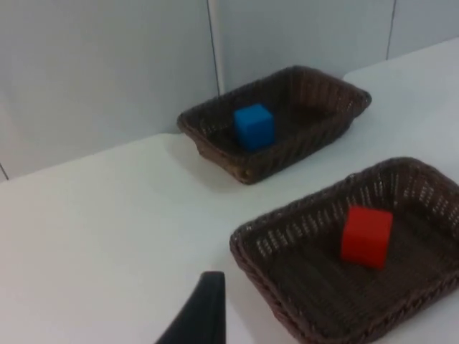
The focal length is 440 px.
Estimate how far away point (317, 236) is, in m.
0.57
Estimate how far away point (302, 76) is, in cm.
82.7
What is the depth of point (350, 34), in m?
0.89
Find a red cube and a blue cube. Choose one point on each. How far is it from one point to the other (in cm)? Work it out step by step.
Red cube: at (367, 229), depth ≈ 51.1 cm
Blue cube: at (254, 122), depth ≈ 70.0 cm
Offset across the image ≈ 19.3 cm
Depth offset = 70.0 - 51.1 = 18.9 cm
Straight-line distance = √(offset across the image² + depth offset²) = √(19.3² + 18.9²) = 27.0 cm
